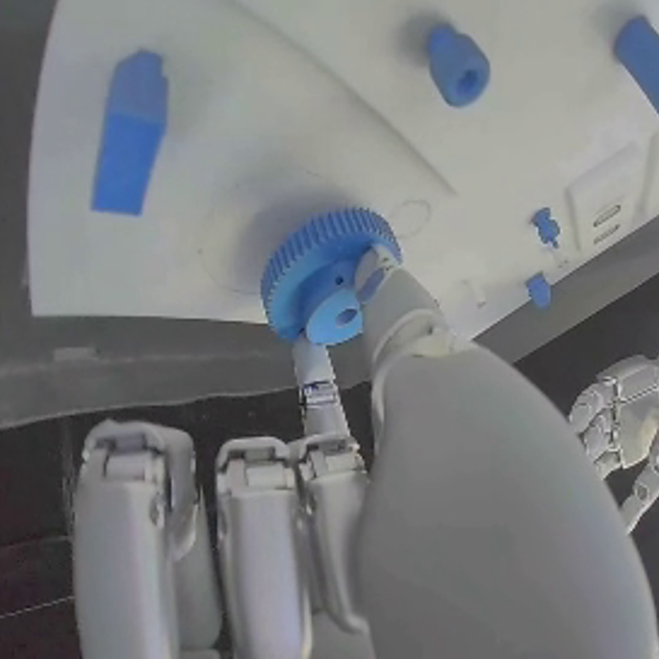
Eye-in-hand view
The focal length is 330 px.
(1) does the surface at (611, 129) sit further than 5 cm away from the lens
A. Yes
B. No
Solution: A.
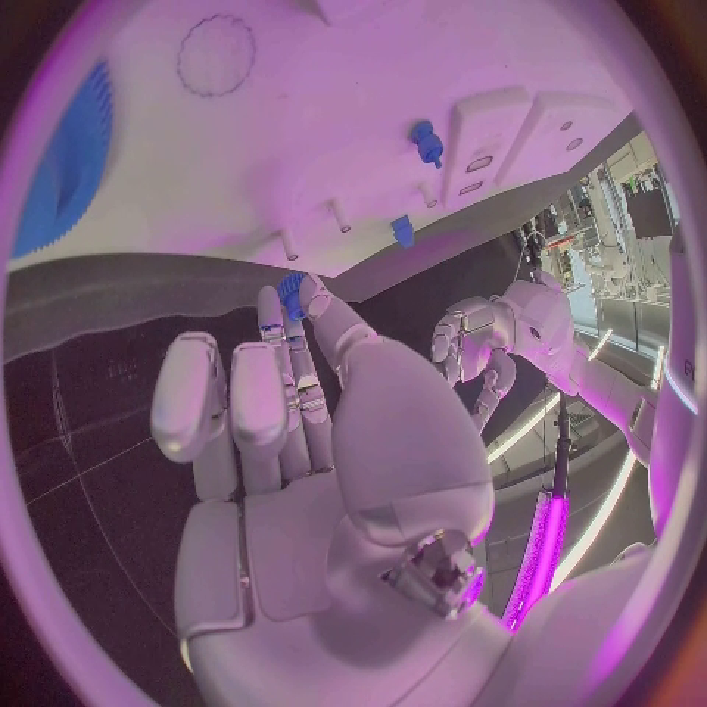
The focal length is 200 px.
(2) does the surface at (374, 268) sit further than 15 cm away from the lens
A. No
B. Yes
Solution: B.
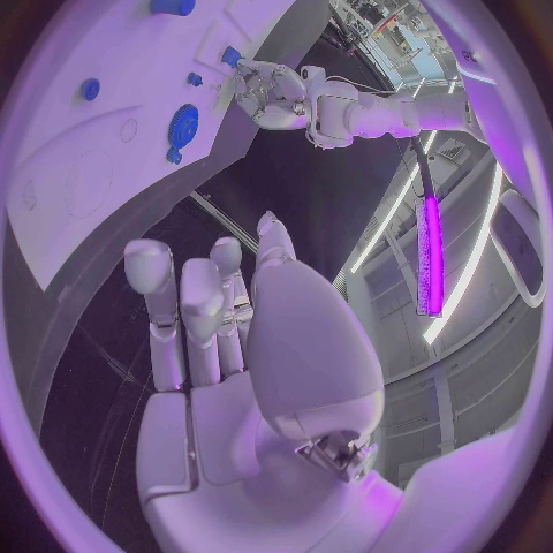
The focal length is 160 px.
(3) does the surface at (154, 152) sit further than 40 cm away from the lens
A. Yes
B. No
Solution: B.
